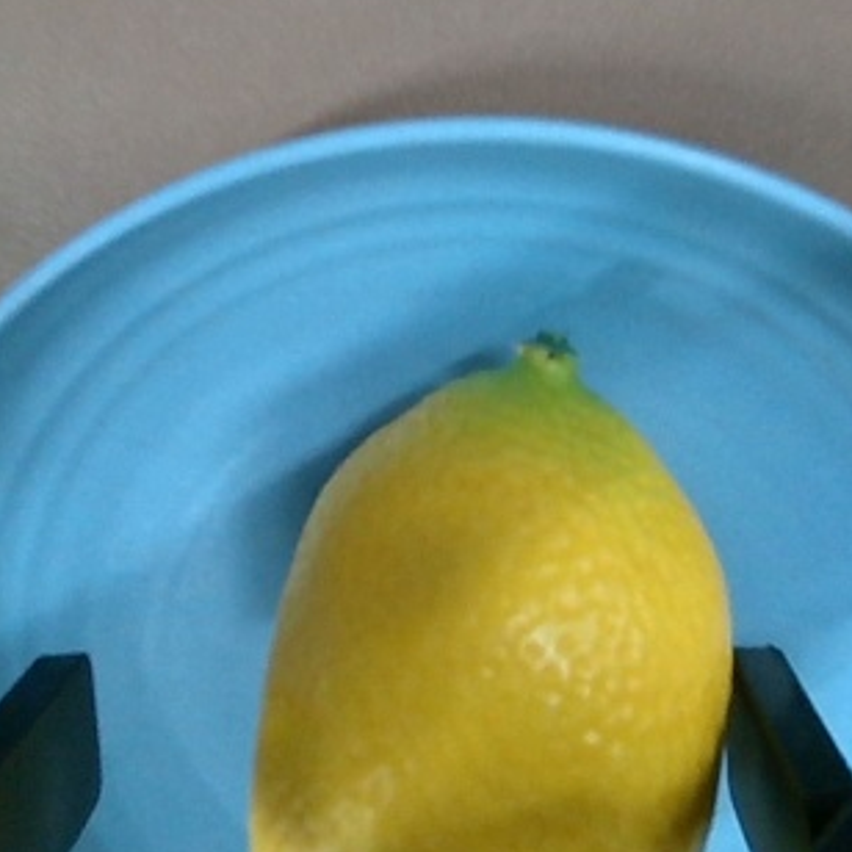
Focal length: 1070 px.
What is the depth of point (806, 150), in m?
0.17
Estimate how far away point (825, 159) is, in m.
0.17
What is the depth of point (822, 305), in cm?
15.1
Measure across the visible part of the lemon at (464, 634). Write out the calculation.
Real size ≈ 5.8 cm
Opposite edges: (275, 634), (731, 634)
Size in the image = 731 - 275 = 456 px
